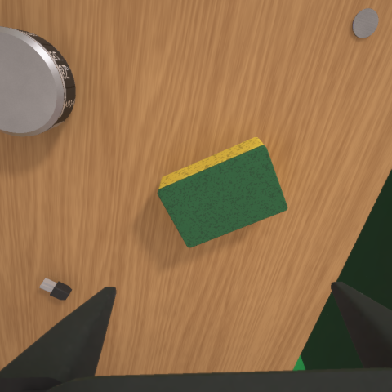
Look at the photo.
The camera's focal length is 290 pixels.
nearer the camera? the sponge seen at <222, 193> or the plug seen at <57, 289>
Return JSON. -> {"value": "sponge"}
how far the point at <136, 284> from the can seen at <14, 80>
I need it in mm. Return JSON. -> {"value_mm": 255}
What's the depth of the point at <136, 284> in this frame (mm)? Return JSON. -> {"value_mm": 371}
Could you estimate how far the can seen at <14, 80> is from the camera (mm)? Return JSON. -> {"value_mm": 238}
